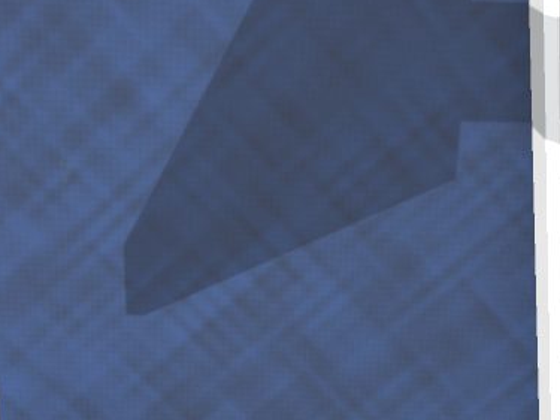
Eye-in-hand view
Now find how far point 263,138 is from point 235,331.
1. 13 millimetres 2. 23 millimetres 3. 75 millimetres 4. 42 millimetres
4.
Find the distance between point 280,111 and the camera.
1. 96 millimetres 2. 48 millimetres
1.
Quick sanity check: point 312,419 more than 250 millimetres out from the camera?
1. No 2. Yes
1.
For this image, determine the depth of point 545,377.
1. 105 millimetres 2. 33 millimetres 3. 59 millimetres 4. 188 millimetres
1.
So how far away from us is point 208,274 in this picture?
1. 399 millimetres 2. 204 millimetres 3. 780 millimetres 4. 104 millimetres
4.
Tell me the distance from the viewpoint to point 235,331.
1. 669 millimetres 2. 198 millimetres 3. 364 millimetres 4. 108 millimetres
4.
Point 280,111 and point 312,419: distance?
1. 68 millimetres 2. 115 millimetres
1.
Is the gap between the camera and point 182,254 smaller than 70 millimetres?
1. Yes 2. No
2.
